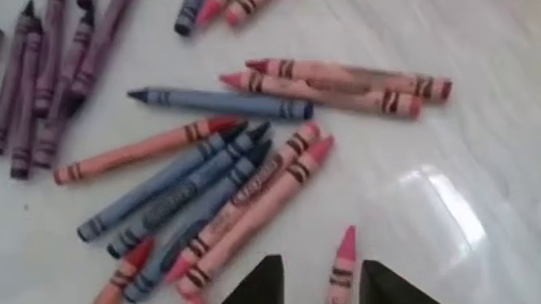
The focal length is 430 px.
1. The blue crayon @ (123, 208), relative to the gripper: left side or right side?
Left
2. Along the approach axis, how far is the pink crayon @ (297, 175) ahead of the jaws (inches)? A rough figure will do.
3 inches
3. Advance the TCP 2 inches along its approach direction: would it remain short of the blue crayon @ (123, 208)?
Yes
